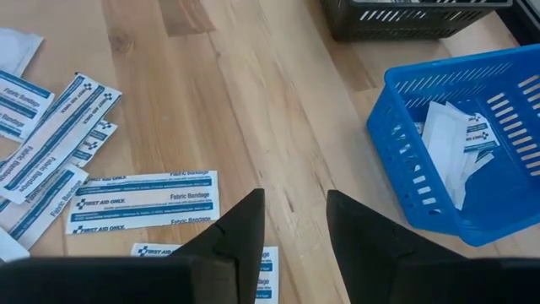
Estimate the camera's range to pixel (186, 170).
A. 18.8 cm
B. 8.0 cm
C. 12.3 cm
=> A
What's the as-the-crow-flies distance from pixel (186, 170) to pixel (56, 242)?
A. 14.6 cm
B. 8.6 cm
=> B
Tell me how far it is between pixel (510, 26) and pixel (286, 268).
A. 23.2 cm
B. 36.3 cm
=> B
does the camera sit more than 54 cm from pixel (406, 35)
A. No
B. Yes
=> A
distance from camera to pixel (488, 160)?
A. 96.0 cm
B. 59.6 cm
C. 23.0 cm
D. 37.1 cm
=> C
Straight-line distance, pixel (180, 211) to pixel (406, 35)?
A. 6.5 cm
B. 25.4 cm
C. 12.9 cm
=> B
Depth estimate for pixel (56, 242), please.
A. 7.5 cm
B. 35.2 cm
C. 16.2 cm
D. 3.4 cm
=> C
